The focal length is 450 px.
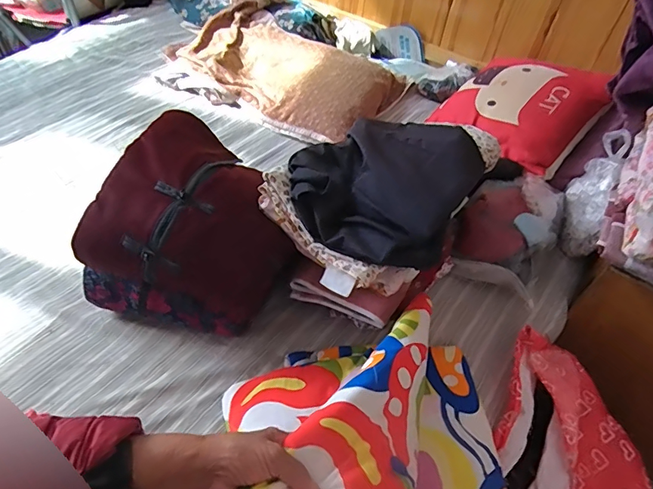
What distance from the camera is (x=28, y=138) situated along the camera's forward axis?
1045 millimetres

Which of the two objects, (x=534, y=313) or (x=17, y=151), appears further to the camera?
(x=17, y=151)

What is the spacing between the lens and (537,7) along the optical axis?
1.088 m

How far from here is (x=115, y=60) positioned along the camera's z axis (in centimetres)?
127.8

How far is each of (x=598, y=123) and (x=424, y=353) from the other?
71.0 cm

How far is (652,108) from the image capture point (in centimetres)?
69.7

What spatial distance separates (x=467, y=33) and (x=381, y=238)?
36.19 inches

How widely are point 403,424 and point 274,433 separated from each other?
159 millimetres

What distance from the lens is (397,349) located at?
0.550 metres

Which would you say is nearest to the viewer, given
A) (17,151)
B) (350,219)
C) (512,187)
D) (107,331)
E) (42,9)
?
(350,219)

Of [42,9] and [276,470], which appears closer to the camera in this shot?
[276,470]

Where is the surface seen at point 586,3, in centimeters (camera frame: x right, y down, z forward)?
(59.7, -55.4, 102.5)

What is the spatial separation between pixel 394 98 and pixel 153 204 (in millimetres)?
798

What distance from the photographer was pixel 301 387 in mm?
618

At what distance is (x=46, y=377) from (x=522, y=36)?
1.276 m

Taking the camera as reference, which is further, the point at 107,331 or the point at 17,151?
the point at 17,151

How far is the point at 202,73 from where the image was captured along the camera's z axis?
3.862 feet

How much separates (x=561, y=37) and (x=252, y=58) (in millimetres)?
790

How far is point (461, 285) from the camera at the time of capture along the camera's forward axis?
822 mm

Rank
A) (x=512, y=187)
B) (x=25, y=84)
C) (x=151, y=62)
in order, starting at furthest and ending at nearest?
(x=151, y=62) → (x=25, y=84) → (x=512, y=187)

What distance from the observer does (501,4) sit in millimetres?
1134

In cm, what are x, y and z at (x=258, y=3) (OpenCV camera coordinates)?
(-19.9, -70.6, 130.7)

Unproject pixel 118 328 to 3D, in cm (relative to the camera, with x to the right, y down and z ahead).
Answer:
(-34.6, 14.1, 74.2)
